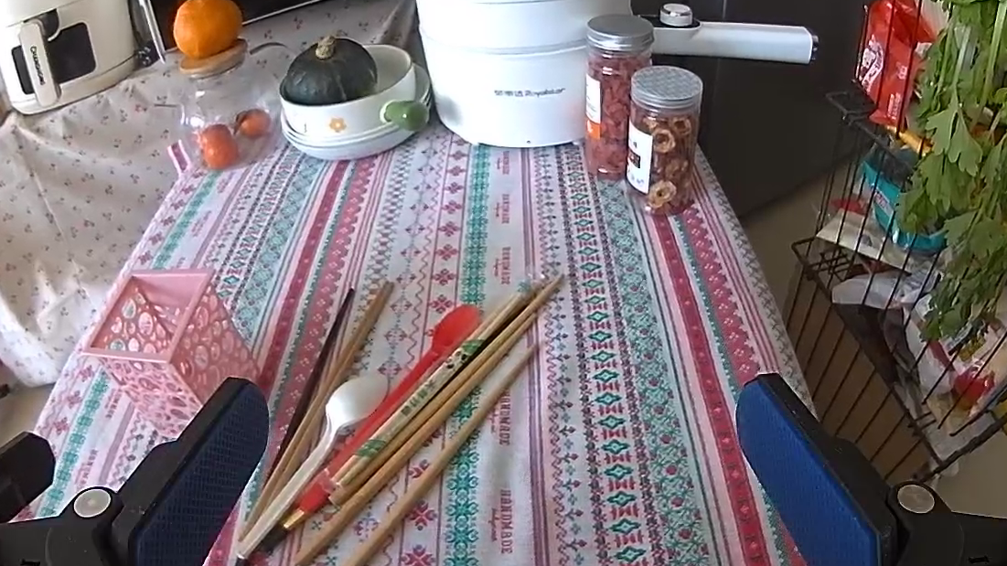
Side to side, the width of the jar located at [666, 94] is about 5.6 centimeters.
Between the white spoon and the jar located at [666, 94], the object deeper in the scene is the jar.
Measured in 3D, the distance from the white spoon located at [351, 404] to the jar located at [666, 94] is 31.5 centimeters.
